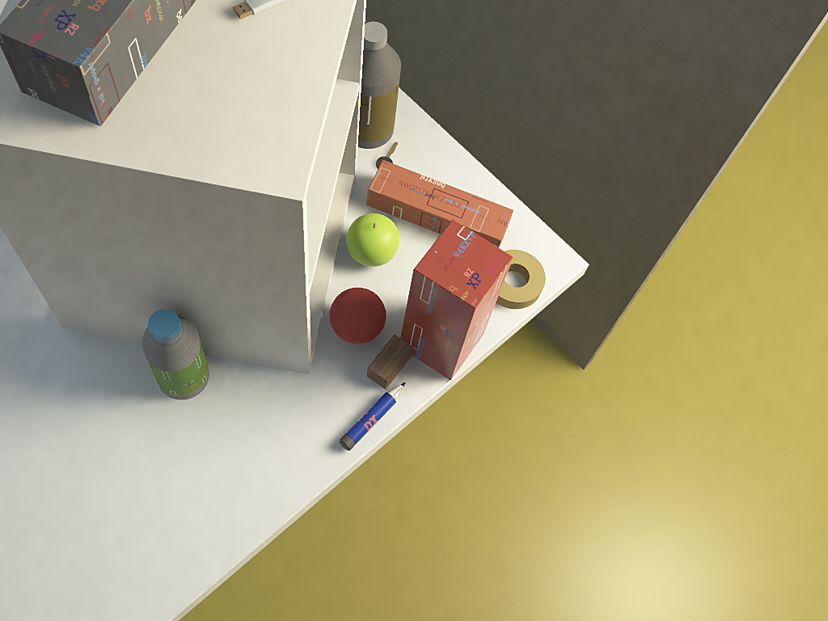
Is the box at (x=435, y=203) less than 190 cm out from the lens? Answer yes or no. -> yes
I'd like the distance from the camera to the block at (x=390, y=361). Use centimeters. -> ~102.3 cm
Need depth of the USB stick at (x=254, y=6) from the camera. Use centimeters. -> ~78.0 cm
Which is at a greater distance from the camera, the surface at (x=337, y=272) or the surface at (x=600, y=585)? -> the surface at (x=600, y=585)
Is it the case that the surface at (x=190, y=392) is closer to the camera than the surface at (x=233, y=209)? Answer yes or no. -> no
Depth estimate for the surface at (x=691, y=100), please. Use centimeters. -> ~122.5 cm
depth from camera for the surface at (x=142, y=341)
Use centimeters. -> ~92.9 cm
